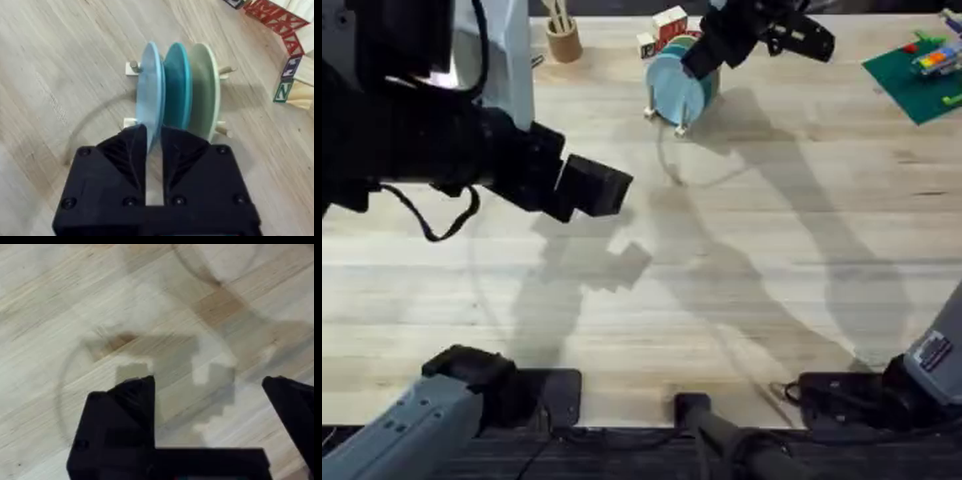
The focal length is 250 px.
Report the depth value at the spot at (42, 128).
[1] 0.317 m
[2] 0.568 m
1
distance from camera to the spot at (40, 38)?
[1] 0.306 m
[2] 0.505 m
1
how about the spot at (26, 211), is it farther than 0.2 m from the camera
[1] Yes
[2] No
1
